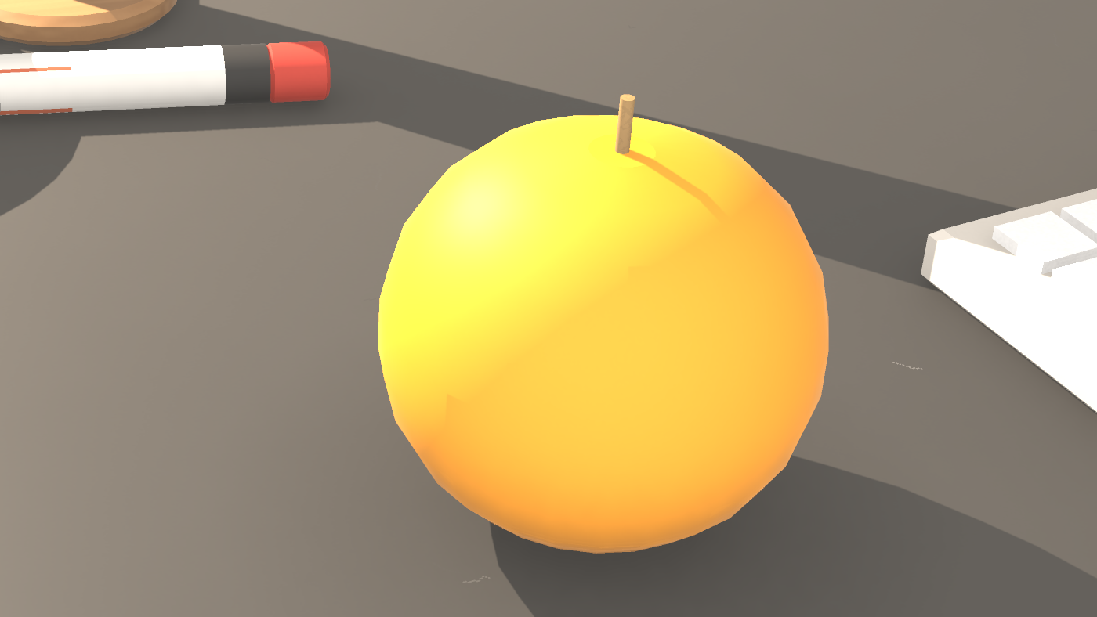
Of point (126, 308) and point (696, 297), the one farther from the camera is point (126, 308).
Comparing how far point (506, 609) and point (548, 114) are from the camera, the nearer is point (506, 609).
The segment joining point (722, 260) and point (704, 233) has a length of 5mm.
